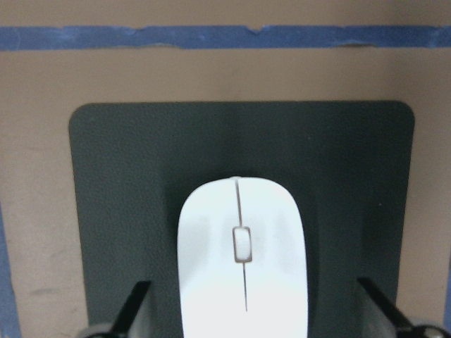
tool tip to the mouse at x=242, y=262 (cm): 1.7
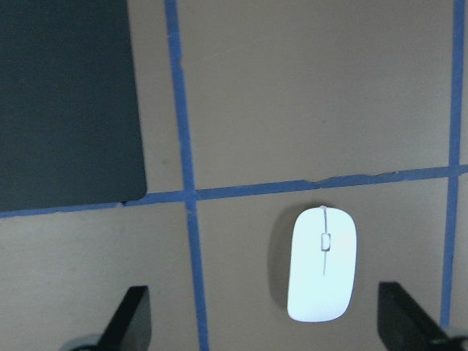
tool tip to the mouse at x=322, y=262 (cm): 18.5
